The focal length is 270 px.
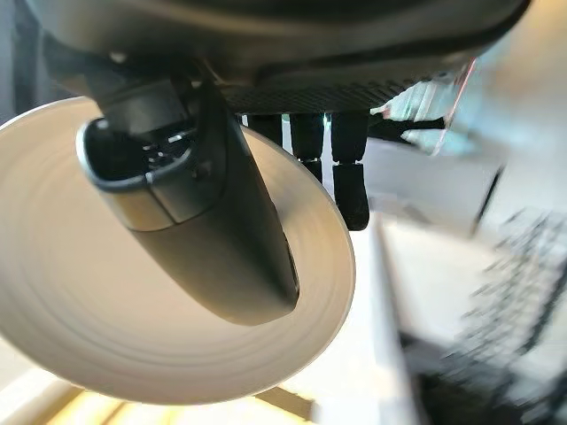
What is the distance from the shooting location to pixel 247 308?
8.8 centimetres

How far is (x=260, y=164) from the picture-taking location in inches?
4.41

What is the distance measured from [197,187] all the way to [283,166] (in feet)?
0.19

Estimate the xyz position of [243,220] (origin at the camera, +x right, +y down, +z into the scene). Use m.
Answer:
(-0.010, 0.000, 0.067)

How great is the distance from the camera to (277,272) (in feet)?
0.28

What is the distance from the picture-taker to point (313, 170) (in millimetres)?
147

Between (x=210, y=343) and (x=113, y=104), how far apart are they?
0.17 m

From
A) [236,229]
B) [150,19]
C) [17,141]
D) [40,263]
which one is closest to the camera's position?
[150,19]

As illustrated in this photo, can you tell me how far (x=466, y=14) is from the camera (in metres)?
0.04

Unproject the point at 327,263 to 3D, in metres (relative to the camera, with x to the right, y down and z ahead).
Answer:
(0.023, 0.022, 0.137)

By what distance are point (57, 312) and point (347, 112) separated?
0.635 ft

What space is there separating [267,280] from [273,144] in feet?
0.17

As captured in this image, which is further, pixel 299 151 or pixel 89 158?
pixel 299 151

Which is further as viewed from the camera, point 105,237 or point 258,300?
point 105,237

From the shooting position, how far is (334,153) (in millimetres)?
136

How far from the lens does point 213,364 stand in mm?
177

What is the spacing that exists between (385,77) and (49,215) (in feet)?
0.54

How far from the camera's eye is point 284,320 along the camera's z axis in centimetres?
16.9

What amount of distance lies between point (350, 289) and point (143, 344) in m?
0.14

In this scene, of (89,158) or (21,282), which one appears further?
(21,282)

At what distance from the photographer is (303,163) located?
0.15m

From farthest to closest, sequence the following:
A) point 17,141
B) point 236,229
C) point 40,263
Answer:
point 40,263
point 17,141
point 236,229

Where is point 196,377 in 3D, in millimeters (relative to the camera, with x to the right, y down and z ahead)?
(-56, 102, 175)
